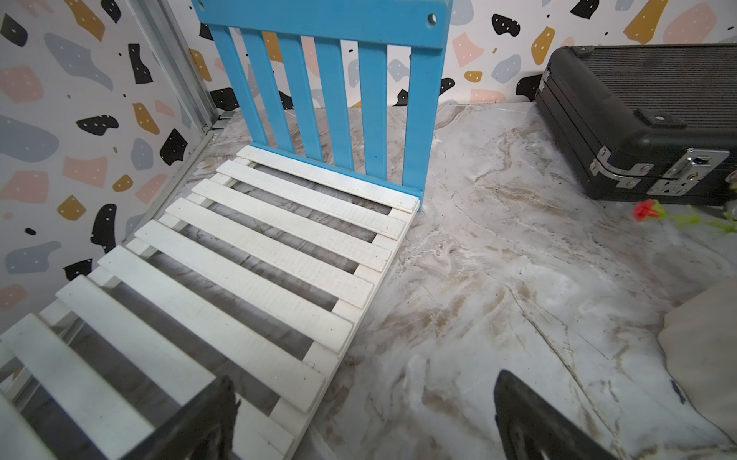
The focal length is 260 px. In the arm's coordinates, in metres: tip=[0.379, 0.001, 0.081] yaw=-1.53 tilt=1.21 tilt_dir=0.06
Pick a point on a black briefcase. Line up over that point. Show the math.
Black briefcase: pixel (638, 107)
Going straight down, the gripper lands at: (370, 420)
Offset right in the picture ≈ 0.230 m
Offset up in the picture ≈ 0.193 m
Picture right, in the arm's axes = (cos(yaw), sin(yaw)) = (cos(-1.53), sin(-1.53)) = (0.041, -0.999)
Picture up, in the arm's axes = (-sin(yaw), cos(yaw)) = (0.999, 0.041)
Move = offset right × picture right + offset up × picture up = 0.230 × (0.041, -0.999) + 0.193 × (0.999, 0.041) = (0.202, -0.222) m
Target = tip + move = (0.379, 0.001) + (0.202, -0.222) = (0.581, -0.221) m
Length of the move = √(0.202² + (-0.222)²) = 0.300 m
Already lined up (within 0.02 m)? 0.300 ≥ 0.02, so no
